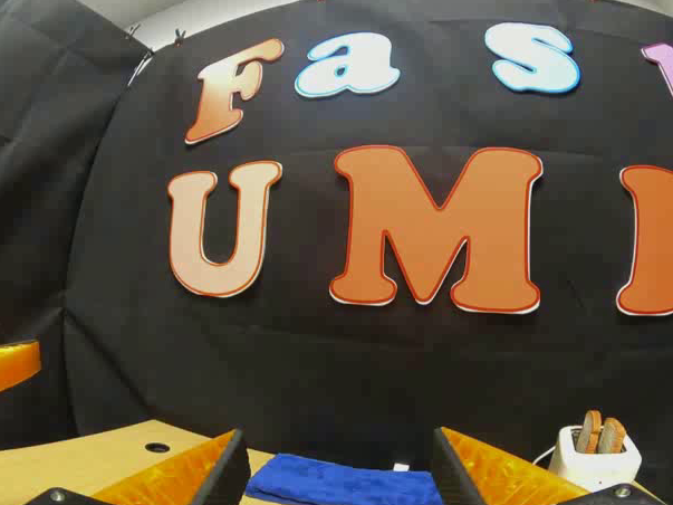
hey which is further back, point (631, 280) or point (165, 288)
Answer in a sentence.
Comparing point (165, 288) and point (631, 280), the more distant object is point (165, 288).
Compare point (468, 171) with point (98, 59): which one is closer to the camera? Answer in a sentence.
Comparing point (468, 171) and point (98, 59), the smaller distance from the camera belongs to point (468, 171).
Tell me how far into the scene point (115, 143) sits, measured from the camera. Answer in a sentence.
Seen from the camera, point (115, 143) lies at a depth of 84.4 centimeters.
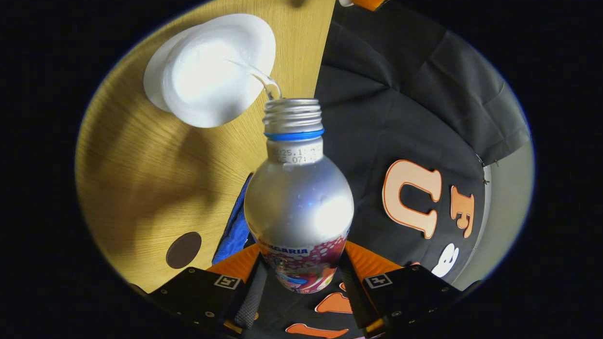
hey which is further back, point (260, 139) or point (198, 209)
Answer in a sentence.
Comparing point (198, 209) and point (260, 139), the more distant object is point (260, 139).
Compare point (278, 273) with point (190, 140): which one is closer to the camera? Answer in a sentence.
Comparing point (278, 273) and point (190, 140), the smaller distance from the camera belongs to point (278, 273).
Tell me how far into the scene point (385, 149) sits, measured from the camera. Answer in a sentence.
Seen from the camera, point (385, 149) lies at a depth of 45.7 centimeters.
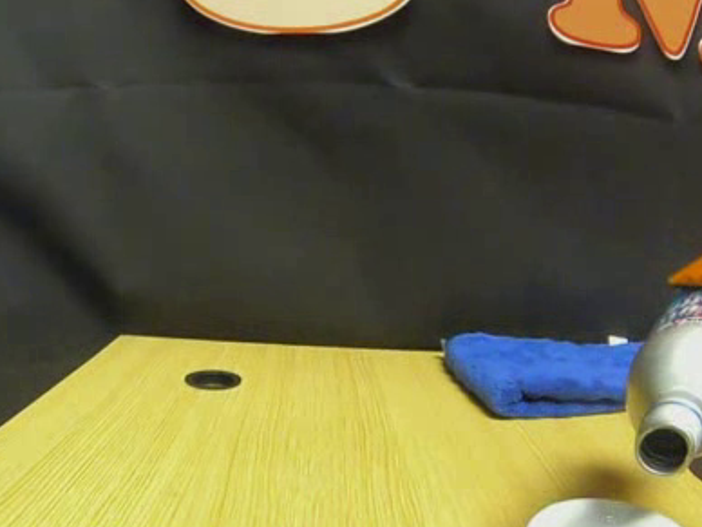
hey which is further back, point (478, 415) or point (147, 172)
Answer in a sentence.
Comparing point (147, 172) and point (478, 415), the more distant object is point (147, 172).
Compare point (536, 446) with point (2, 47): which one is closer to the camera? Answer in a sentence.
Comparing point (536, 446) and point (2, 47), the smaller distance from the camera belongs to point (536, 446).
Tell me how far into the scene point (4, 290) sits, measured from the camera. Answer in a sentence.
Seen from the camera, point (4, 290) lies at a depth of 58.3 centimeters.
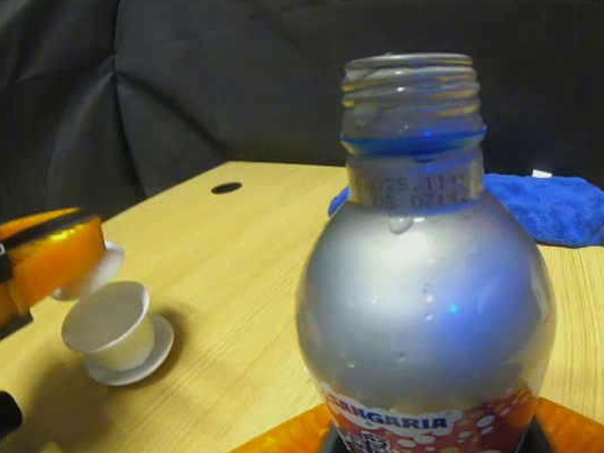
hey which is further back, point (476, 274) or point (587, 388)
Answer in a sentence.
Comparing point (587, 388) and point (476, 274), the more distant object is point (587, 388).
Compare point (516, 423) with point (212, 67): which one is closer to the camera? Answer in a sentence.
Comparing point (516, 423) and point (212, 67), the smaller distance from the camera belongs to point (516, 423).
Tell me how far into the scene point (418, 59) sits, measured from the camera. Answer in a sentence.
Seen from the camera, point (418, 59) lies at a depth of 6.0 centimeters.
